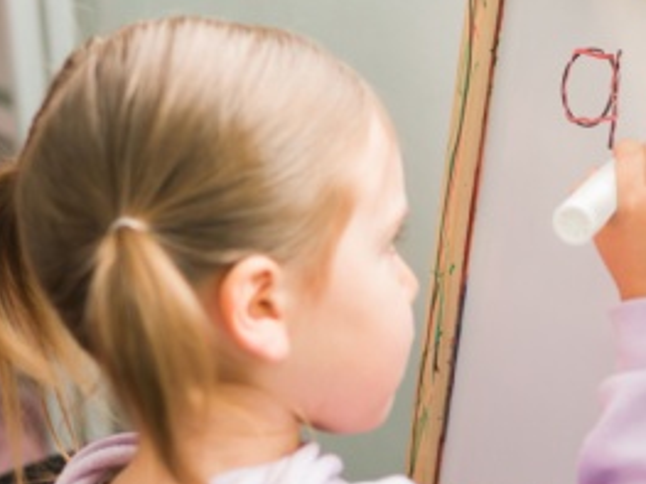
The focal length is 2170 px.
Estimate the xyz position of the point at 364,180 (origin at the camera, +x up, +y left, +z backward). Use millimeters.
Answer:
(26, -18, -926)

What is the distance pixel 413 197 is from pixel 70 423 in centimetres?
58

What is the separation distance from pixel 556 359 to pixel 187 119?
0.31 metres

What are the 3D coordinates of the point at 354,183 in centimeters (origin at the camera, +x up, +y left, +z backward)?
(3, -1, -92)

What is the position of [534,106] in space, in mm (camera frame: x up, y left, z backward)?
(68, -106, -1095)

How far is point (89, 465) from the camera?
1.01m

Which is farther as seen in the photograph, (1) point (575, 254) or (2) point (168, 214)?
(1) point (575, 254)

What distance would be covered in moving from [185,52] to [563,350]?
0.31m

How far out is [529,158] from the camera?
3.63 feet

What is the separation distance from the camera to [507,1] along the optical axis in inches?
43.0

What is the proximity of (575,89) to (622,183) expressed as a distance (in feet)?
0.27

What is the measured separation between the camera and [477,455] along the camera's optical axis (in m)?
1.20

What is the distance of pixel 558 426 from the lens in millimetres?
1133

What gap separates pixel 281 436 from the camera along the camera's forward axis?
0.96 m

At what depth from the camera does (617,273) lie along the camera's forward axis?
101 centimetres

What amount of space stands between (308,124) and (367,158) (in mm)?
37

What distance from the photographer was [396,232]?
963 millimetres

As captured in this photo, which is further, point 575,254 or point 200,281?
point 575,254

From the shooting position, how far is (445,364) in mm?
1193

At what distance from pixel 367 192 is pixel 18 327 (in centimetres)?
24
